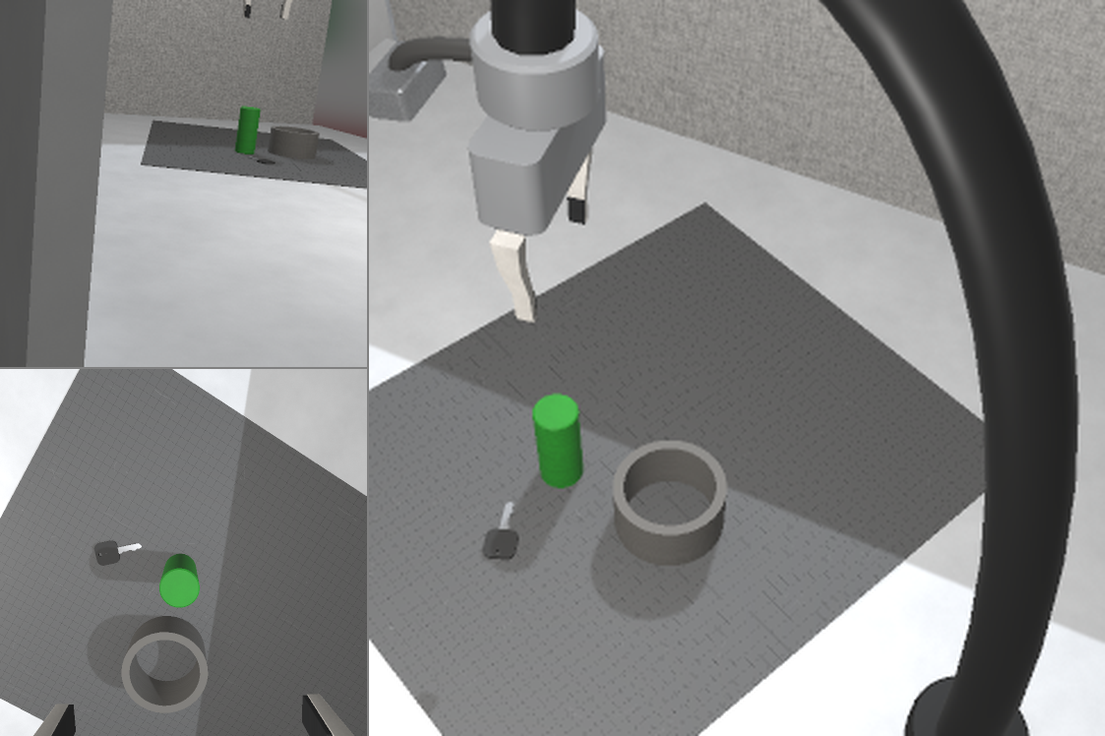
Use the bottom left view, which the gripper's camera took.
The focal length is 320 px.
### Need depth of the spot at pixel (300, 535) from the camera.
36.9 cm

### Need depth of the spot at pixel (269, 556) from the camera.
37.3 cm

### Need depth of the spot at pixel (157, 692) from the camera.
37.3 cm

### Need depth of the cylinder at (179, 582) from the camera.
29.1 cm

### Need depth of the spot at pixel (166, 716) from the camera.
40.6 cm

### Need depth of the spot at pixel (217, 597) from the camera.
38.1 cm

